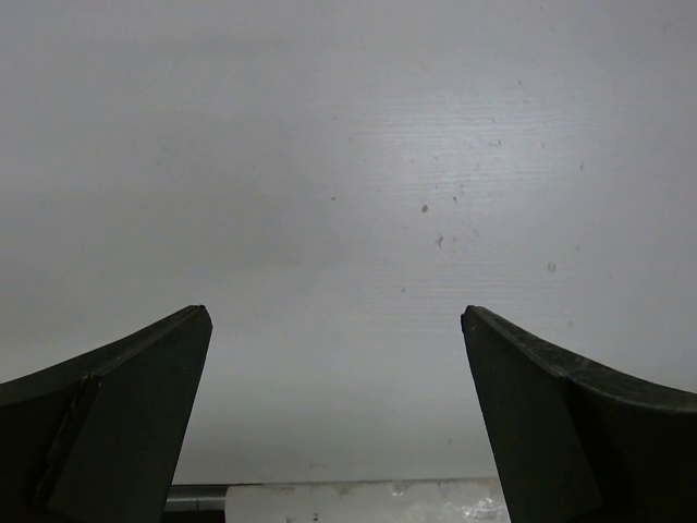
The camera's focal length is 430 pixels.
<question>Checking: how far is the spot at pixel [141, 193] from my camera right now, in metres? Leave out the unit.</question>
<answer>0.326</answer>
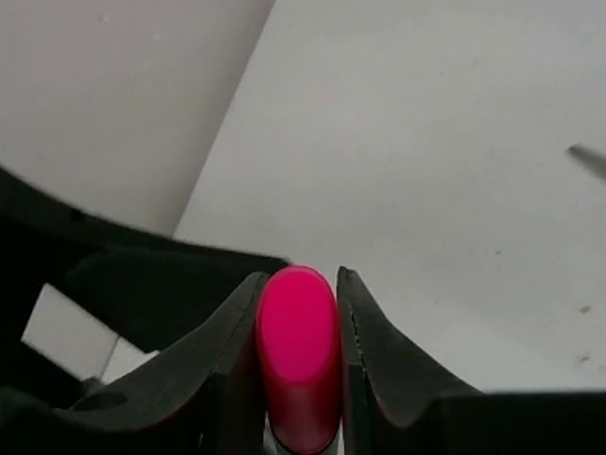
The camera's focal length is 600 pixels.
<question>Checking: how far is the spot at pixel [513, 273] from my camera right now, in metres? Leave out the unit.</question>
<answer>0.371</answer>
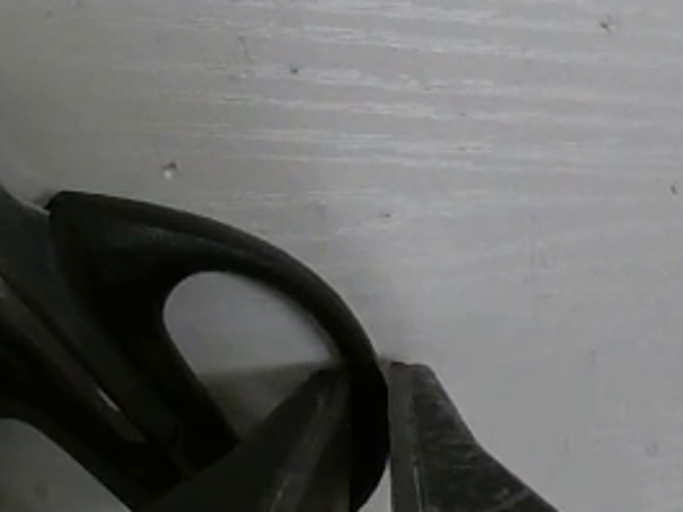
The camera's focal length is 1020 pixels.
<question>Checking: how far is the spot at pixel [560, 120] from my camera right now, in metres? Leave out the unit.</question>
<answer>0.128</answer>
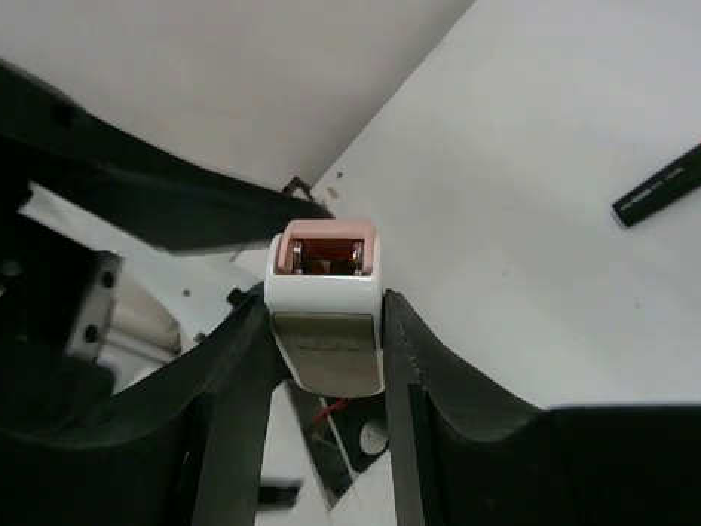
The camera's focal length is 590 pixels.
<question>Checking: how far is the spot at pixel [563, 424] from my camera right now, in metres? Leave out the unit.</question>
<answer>0.034</answer>
